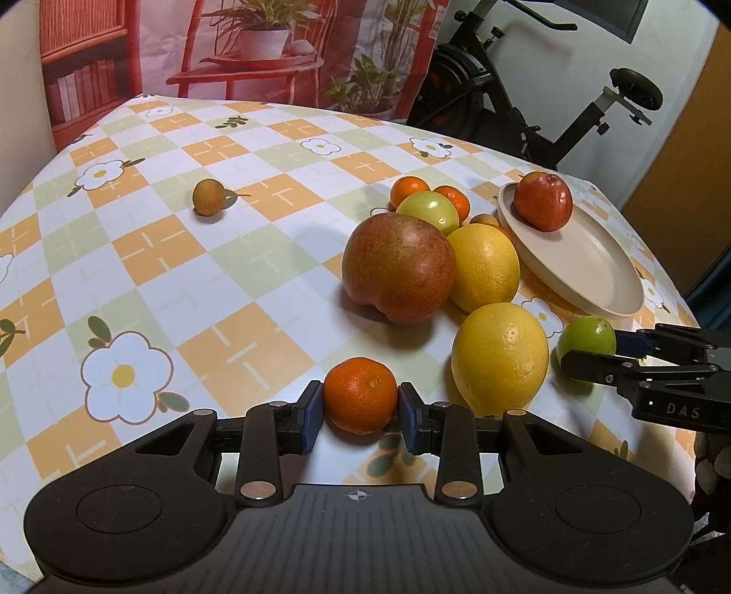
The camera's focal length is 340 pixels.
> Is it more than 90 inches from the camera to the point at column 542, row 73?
no
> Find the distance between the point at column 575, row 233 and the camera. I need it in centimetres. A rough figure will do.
Close to 35 centimetres.
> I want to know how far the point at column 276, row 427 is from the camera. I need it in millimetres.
Roughly 92 millimetres from the viewpoint.
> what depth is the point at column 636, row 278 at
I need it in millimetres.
Around 290 millimetres.
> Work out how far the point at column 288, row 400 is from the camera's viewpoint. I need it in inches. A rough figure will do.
It's about 7 inches away.
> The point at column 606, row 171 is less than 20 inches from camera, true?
no
